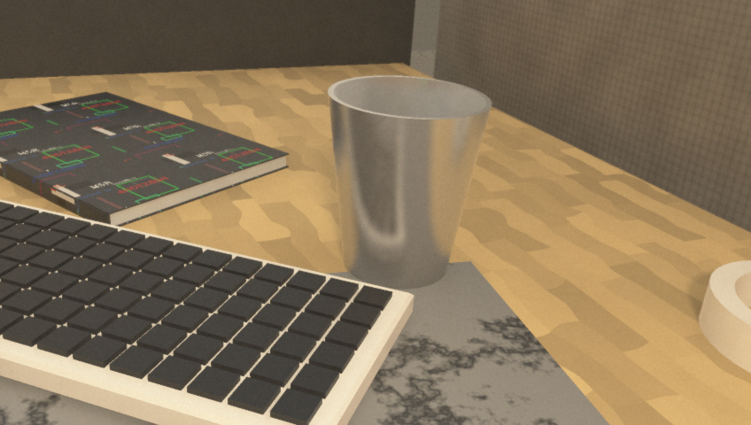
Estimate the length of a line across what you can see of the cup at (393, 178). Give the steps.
Actual size ≈ 7.5 cm
Edge pixels: (335, 164), (465, 196)
Size in the image = √((465 − 335)² + (196 − 164)²) = 134 px
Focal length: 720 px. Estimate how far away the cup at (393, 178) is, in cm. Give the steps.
Distance = focal length × actual size ÷ size in the image = 720 × 7.5 ÷ 134 = 40.3 cm
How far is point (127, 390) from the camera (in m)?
0.300
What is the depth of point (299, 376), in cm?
31.0
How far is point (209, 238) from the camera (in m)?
0.461
